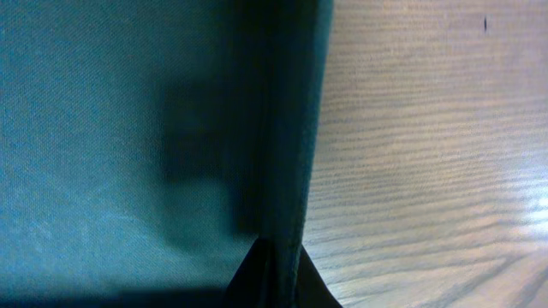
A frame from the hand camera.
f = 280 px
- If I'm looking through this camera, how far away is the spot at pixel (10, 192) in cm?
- About 10.9 cm
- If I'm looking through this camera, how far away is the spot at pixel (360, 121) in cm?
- About 14.4 cm
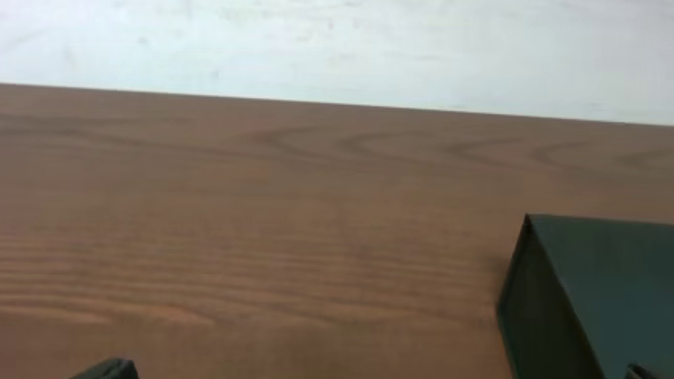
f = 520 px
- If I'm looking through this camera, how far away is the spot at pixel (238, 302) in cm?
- About 33.7 cm
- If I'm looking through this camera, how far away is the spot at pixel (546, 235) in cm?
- About 27.8 cm
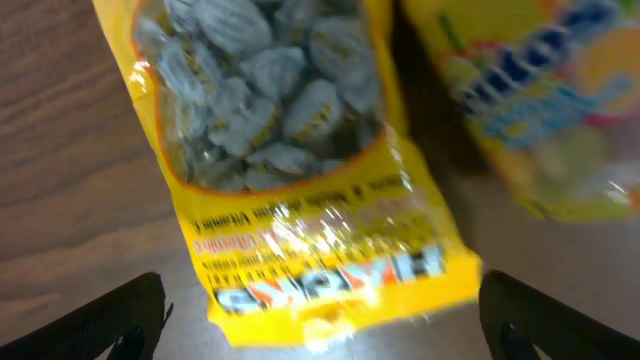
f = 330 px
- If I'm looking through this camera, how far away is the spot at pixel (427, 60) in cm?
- About 12.8 cm
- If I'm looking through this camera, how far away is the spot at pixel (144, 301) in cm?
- About 8.6 cm
